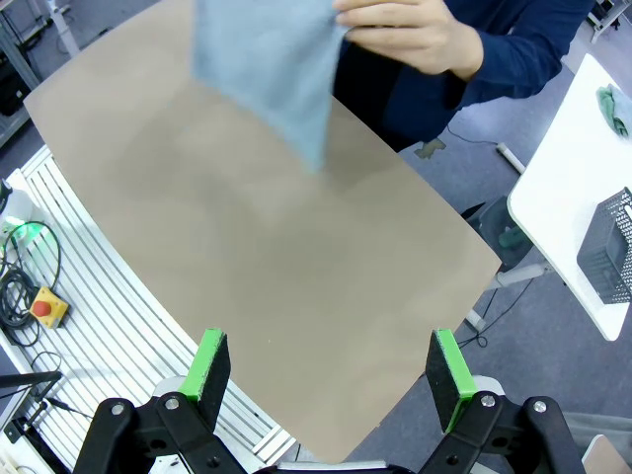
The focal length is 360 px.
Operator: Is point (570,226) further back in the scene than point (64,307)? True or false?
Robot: True.
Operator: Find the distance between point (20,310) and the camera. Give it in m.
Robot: Approx. 0.694 m.
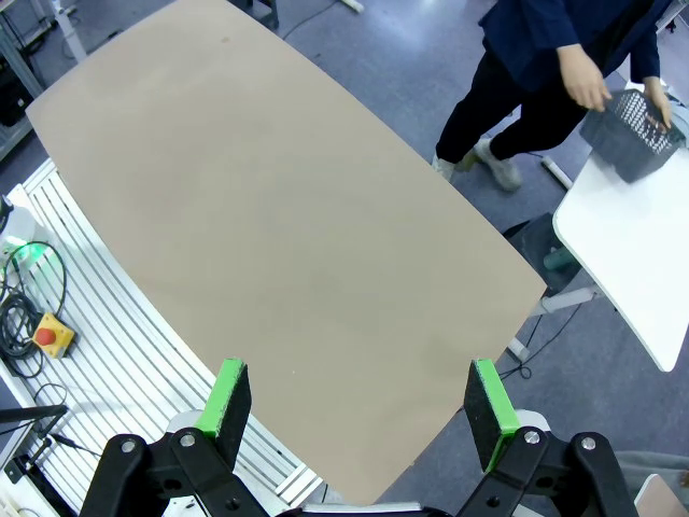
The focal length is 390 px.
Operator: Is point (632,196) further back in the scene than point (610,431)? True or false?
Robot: False.
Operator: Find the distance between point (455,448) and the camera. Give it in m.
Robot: Approx. 1.510 m.
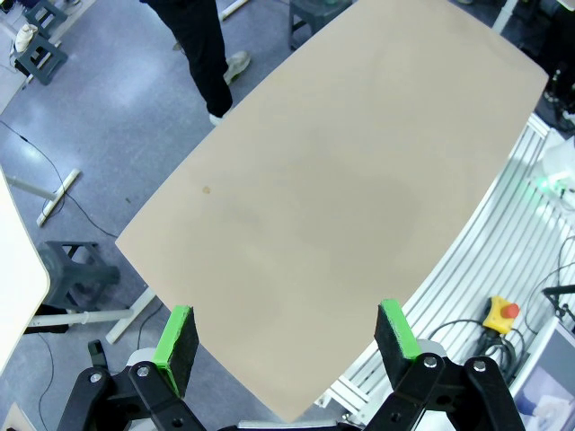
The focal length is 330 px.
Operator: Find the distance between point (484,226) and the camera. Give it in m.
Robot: Approx. 0.774 m.
